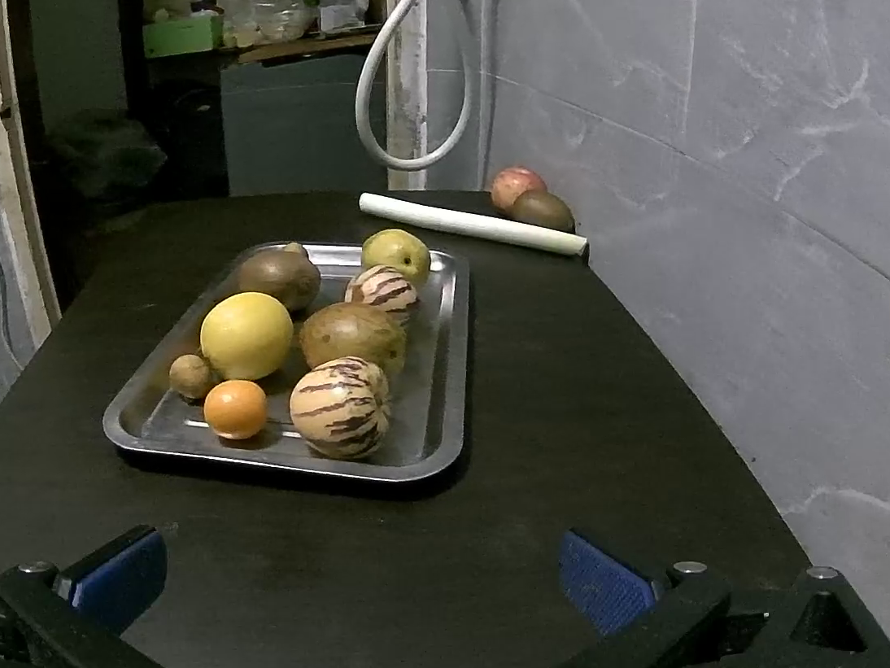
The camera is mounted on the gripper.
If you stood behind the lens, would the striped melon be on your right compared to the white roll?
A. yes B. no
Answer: B
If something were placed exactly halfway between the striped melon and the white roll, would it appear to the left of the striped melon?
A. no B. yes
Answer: A
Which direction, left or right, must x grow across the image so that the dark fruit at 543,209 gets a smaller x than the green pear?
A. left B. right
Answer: A
